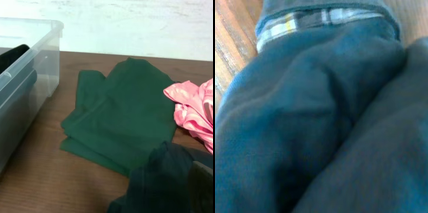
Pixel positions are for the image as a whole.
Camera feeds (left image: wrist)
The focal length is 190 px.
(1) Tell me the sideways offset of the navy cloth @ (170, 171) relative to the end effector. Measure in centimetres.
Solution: 9.2 centimetres right
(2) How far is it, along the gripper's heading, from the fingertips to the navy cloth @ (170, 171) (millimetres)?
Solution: 101 millimetres
